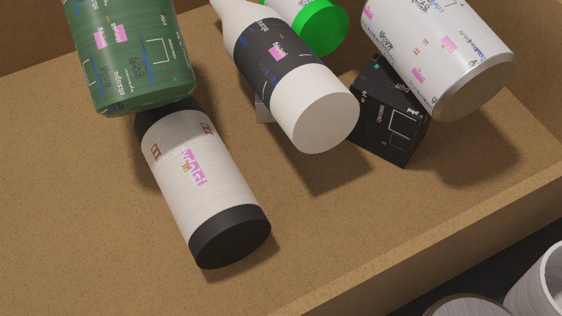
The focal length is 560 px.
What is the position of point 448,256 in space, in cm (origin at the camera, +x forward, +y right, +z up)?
(39.3, 11.7, -6.8)

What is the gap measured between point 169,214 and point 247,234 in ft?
0.299

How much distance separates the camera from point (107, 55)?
1.306ft

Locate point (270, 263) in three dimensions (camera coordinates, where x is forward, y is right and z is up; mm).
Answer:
(466, -9, -87)

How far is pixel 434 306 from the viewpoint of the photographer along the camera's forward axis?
0.327 m

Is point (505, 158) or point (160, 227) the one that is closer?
point (160, 227)

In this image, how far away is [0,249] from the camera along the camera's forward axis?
0.473 meters

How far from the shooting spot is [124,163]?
20.47 inches

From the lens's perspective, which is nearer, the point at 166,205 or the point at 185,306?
the point at 185,306

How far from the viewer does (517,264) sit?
0.469 metres

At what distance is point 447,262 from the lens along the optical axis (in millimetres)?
408

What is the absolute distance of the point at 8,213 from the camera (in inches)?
19.36

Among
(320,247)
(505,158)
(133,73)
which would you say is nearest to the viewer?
(133,73)

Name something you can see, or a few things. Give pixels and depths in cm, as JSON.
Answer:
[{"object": "bottle", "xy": [201, 184], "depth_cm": 43.3}, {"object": "box", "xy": [387, 113], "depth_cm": 47.2}, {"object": "can", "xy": [440, 52], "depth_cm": 40.6}]

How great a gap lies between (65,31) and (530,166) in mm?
472

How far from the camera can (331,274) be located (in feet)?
1.513

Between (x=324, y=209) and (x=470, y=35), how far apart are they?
18.8 centimetres

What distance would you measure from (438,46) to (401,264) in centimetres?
16.3
